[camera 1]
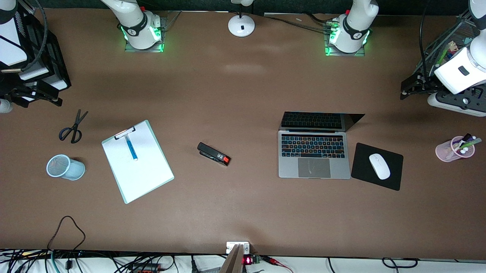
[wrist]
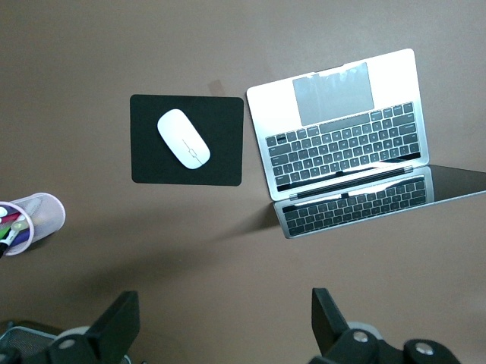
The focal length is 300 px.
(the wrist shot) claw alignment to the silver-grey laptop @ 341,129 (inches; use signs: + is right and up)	[7.2, 5.1]
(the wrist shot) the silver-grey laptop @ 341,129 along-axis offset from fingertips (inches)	14.9
